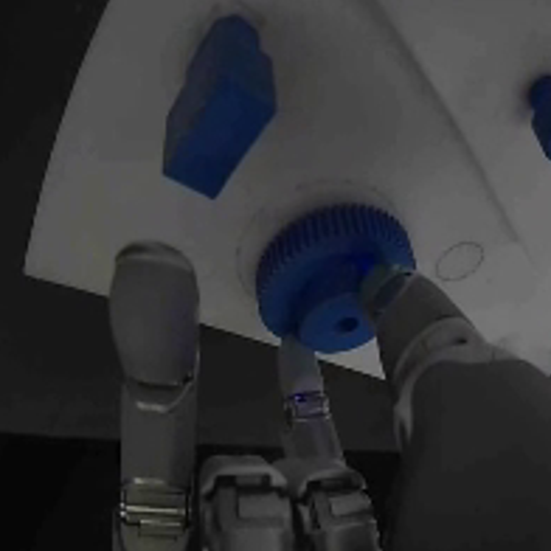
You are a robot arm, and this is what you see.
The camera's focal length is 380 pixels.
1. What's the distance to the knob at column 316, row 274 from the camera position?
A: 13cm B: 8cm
A
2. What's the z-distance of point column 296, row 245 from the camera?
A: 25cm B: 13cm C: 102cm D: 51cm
B
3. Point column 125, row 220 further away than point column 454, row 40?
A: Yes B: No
A
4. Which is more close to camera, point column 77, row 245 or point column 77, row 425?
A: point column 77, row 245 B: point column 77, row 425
A
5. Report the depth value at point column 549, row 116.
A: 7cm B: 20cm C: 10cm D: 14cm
A
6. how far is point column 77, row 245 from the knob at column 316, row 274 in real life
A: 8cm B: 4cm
A
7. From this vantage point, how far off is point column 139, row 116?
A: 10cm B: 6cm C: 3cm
A
